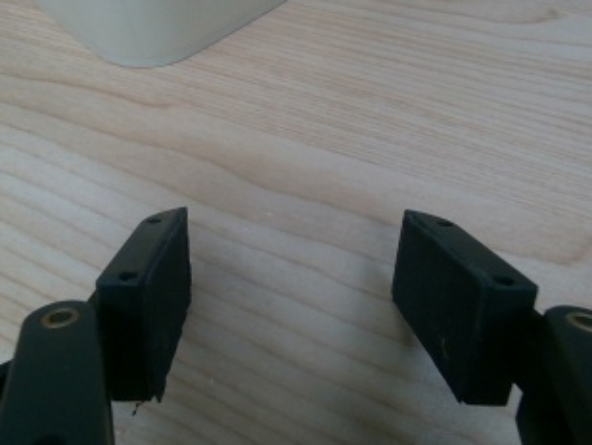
How far is point (x=14, y=158) to point (x=420, y=129)? Report lengths in centimeters. Just the number.
Answer: 13
Distance between point (x=466, y=380) and point (x=359, y=374) please
Report lengths in centimeters. Just the number.
Answer: 3
Can you tell how far point (x=472, y=413) is from the camera? Report lengths in centimeters. Just the number.
Answer: 10
the depth at point (x=359, y=374)? Report lengths in centimeters. Just the number.
Answer: 10
In this picture, how far from the camera is point (x=420, y=129)? Report lengths in centimeters. Just the number.
Answer: 14
Camera-to-point (x=14, y=158) range? Report lengths in centimeters. Just the number.
Answer: 12
Along the viewing direction, how far away is point (x=100, y=315)? Report lengths in centimeters. Just the number.
Answer: 7
How much distance lies between point (x=472, y=413) and point (x=100, y=315), point to point? Report lengths in centimeters. Just the number.
Answer: 8
